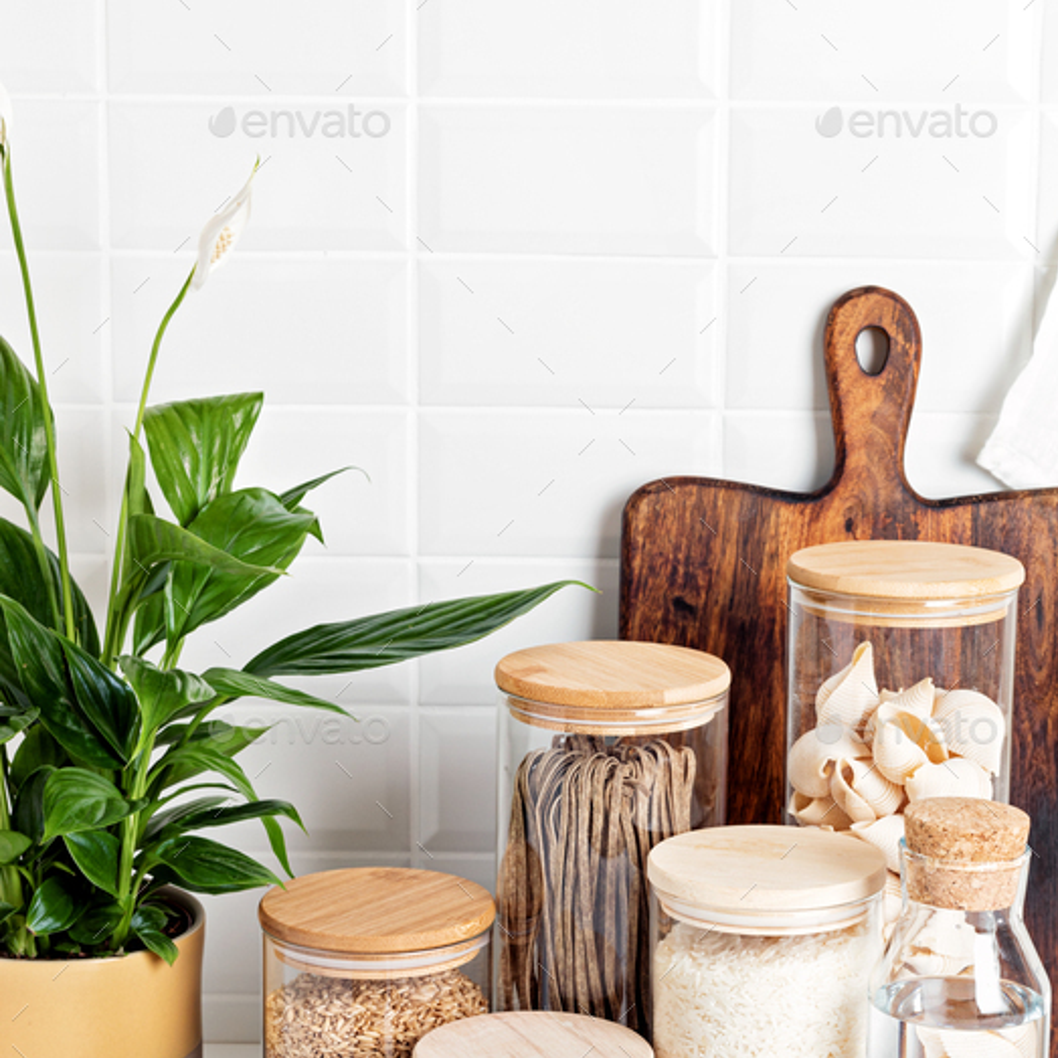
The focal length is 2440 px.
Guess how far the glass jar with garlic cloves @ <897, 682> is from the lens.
Maybe 111.5 centimeters.
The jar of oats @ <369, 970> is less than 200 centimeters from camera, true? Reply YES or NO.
YES.
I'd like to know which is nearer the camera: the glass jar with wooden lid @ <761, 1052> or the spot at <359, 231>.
The glass jar with wooden lid @ <761, 1052> sits closer.
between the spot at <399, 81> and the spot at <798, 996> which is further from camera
The farther one is the spot at <399, 81>.
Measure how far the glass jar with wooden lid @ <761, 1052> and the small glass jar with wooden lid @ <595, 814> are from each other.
I get 13.9 centimeters.
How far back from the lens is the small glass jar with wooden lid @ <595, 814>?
I'd say 107.9 centimeters.
